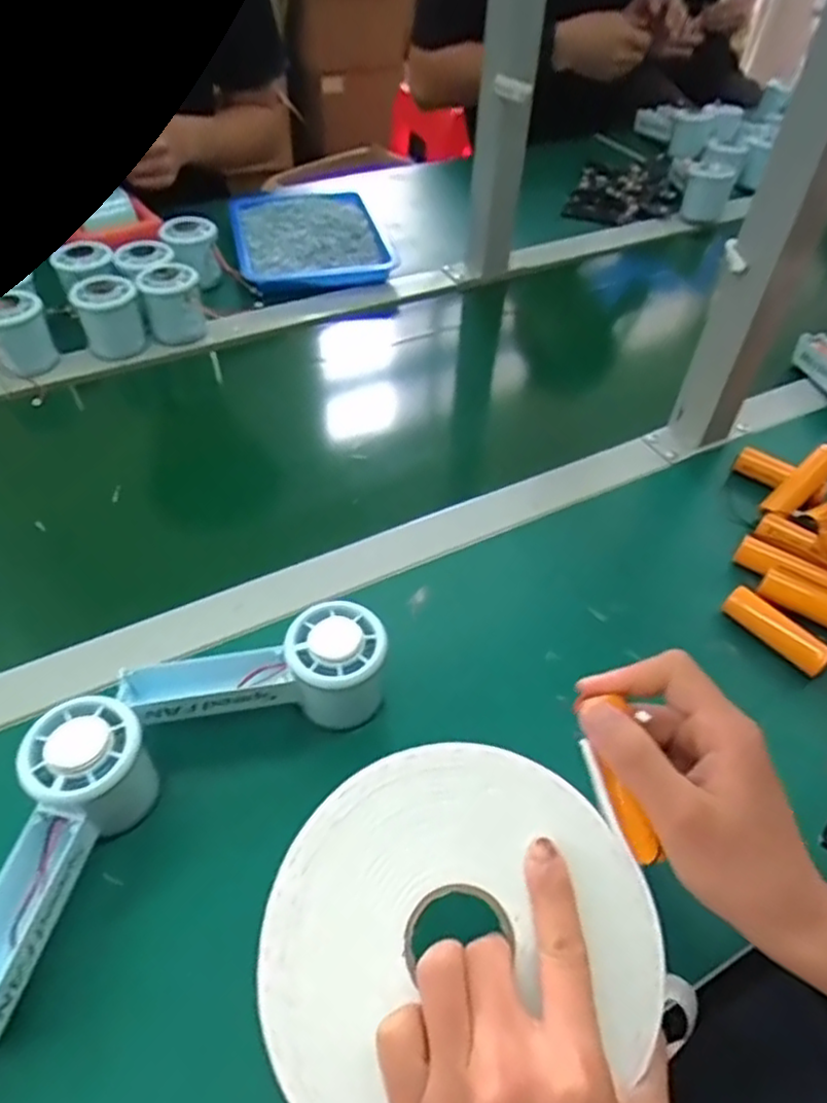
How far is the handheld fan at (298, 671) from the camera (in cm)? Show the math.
Endpoints: (122, 673), (383, 679)
Actual size ≈ 15.5 cm
Apparent size = √((383 − 122)² + (679 − 673)²) = 261 px
Focal length ≈ 690 px
Depth = focal length × actual size ÷ apparent size = 690 × 15.5 ÷ 261 = 41.0 cm
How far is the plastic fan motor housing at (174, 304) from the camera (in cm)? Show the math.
Endpoints: (161, 263), (187, 344)
Actual size ≈ 8.5 cm
Apparent size = √((187 − 161)² + (344 − 263)²) = 85 px
Depth = focal length × actual size ÷ apparent size = 690 × 8.5 ÷ 85 = 69.0 cm
